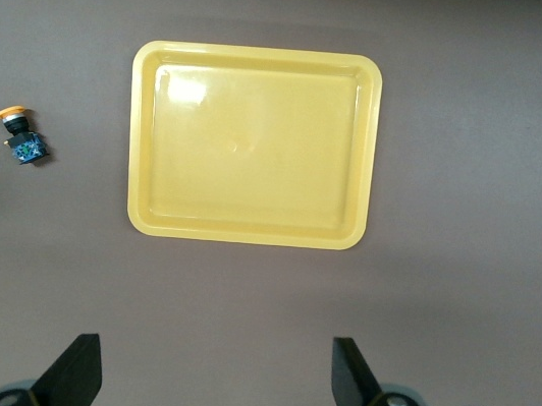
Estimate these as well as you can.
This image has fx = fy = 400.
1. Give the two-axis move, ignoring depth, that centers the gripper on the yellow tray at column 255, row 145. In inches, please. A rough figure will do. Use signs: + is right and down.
[1, -4]
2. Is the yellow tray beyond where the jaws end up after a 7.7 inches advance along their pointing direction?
yes
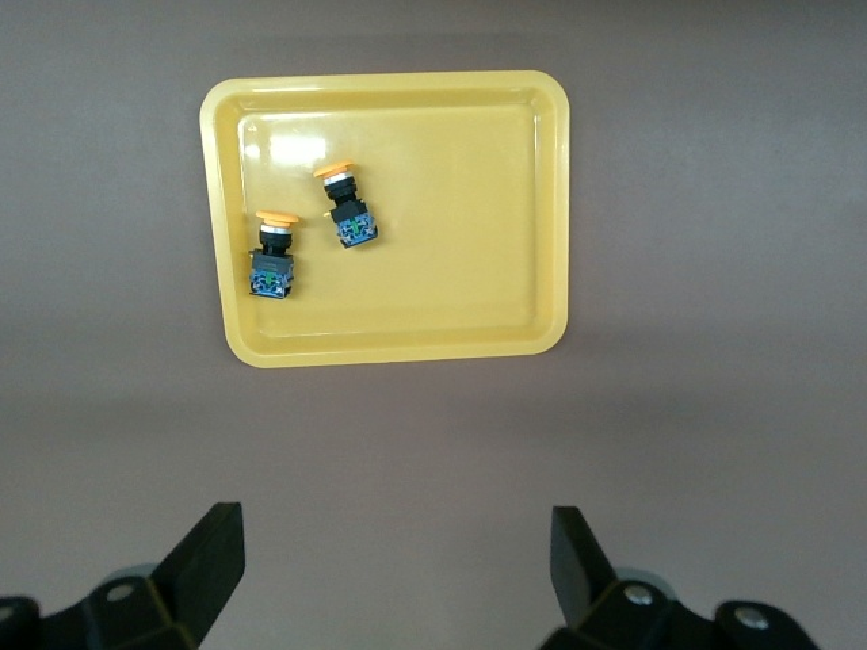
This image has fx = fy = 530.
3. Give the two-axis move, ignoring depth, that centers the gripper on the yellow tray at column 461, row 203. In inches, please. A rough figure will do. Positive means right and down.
[2, -5]
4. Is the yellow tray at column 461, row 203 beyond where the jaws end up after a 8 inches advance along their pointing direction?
yes
